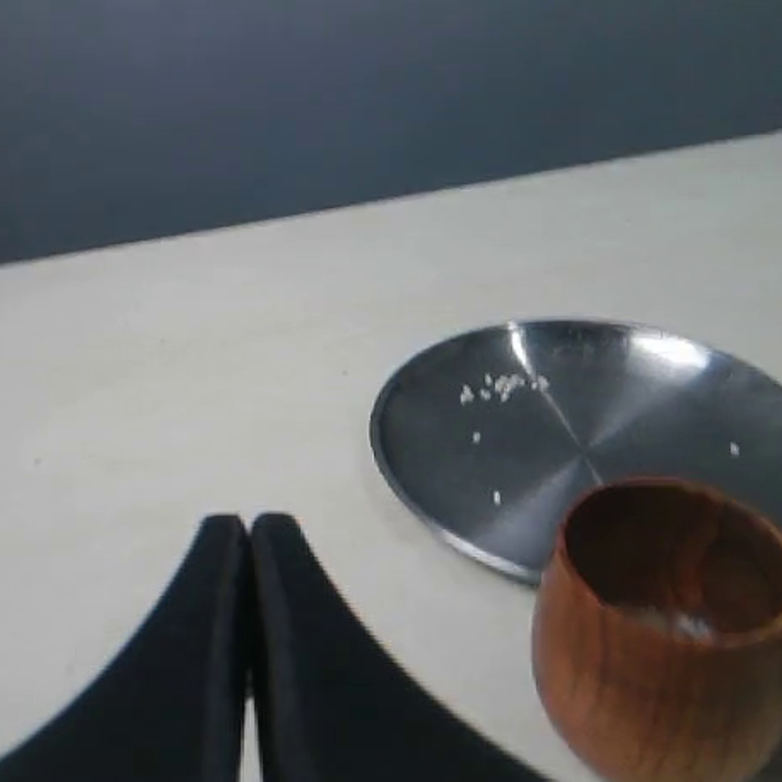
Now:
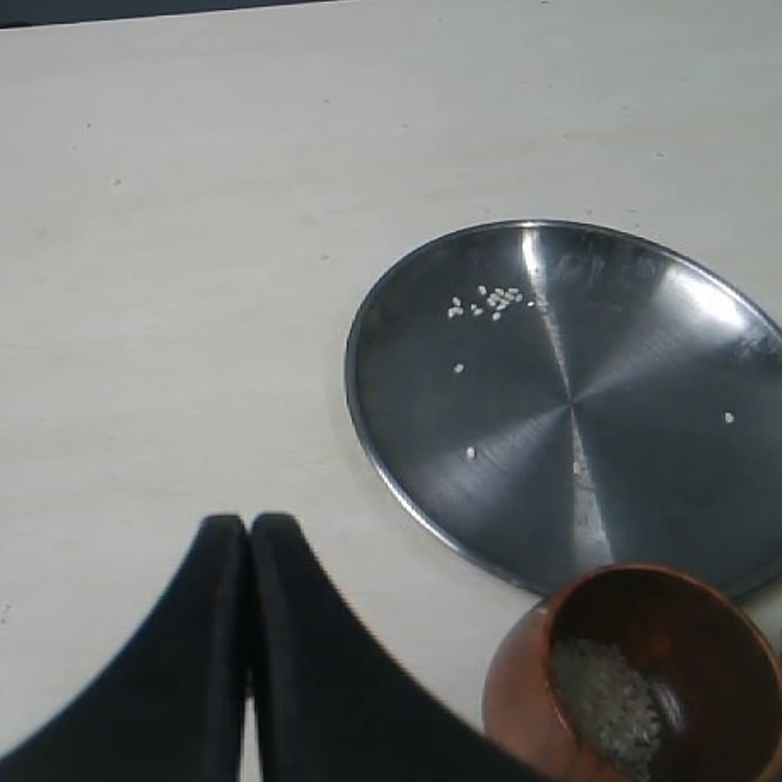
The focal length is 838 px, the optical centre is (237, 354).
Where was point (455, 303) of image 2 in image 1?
[465, 389]
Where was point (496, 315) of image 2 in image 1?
[504, 395]
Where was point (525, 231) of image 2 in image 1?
[518, 331]
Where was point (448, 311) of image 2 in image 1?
[460, 396]
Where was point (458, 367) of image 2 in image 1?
[476, 436]
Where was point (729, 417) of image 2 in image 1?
[735, 448]
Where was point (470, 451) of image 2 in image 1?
[496, 495]
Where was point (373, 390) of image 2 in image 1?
[398, 454]
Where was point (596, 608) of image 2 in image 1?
[621, 553]
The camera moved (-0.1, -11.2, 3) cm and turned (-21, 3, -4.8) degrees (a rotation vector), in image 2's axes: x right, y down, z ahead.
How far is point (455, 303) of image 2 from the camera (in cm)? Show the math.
Match in image 1: (465, 389)
Lens distortion: small
Corrected for the turn = (465, 389) rotated by (21, -3, 4.8) degrees = (438, 92)
Parallax in y = 92 - 303 = -211 px
Pixels from centre = 92 - 354 = -262 px
Depth = (focal length × move down - pixels from centre × move ahead) / parallax = (838 × (-11.2) - (-262) × 3) / (-211) = (-9385.6 - (-786)) / (-211) = -8599.6 / (-211) = 40.8 cm
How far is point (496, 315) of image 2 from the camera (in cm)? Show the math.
Match in image 1: (504, 395)
Lens distortion: small
Corrected for the turn = (504, 395) rotated by (21, -3, 4.8) degrees = (476, 102)
Parallax in y = 102 - 315 = -213 px
Pixels from centre = 102 - 354 = -252 px
Depth = (focal length × move down - pixels from centre × move ahead) / parallax = (838 × (-11.2) - (-252) × 3) / (-213) = (-9385.6 - (-756)) / (-213) = -8629.6 / (-213) = 40.5 cm
